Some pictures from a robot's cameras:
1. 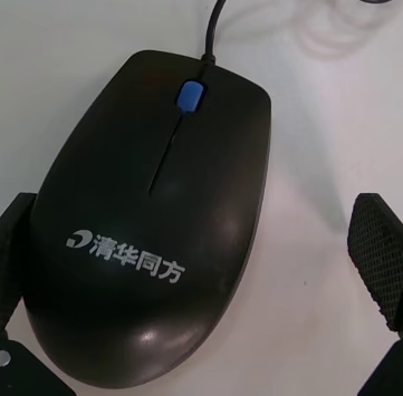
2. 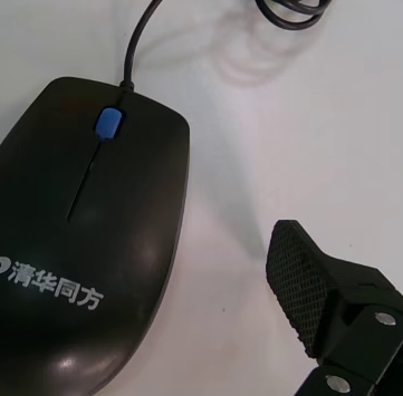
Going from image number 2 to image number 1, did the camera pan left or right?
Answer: Left
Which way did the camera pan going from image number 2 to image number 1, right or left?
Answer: Left
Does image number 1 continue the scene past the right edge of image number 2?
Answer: No
